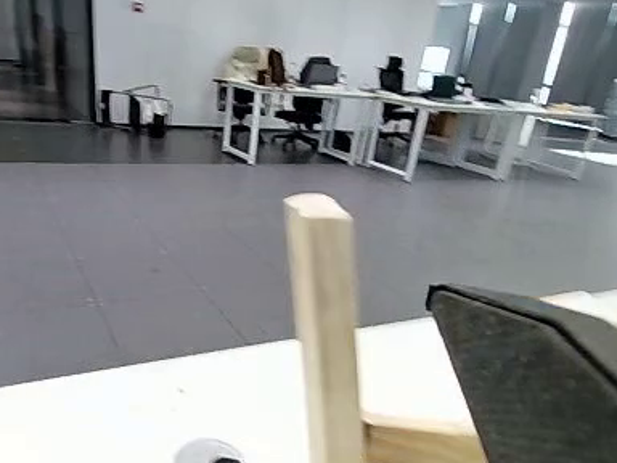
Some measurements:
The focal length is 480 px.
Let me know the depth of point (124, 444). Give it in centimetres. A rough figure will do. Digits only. 37
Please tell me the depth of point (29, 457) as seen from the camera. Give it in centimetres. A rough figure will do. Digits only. 33
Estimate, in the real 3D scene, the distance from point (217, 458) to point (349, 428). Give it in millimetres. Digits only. 249
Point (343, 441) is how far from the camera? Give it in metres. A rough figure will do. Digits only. 0.17
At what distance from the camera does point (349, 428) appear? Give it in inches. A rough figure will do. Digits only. 7
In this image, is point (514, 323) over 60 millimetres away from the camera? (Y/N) Y
